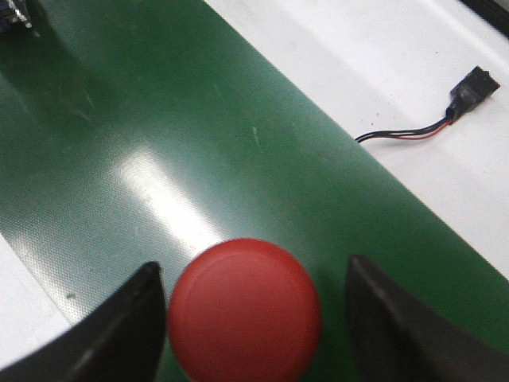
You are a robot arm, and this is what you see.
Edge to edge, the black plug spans 0.7 inches.
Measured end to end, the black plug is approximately 1.5 inches.
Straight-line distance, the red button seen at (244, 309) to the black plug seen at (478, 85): 9.4 inches.
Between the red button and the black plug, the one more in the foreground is the red button.
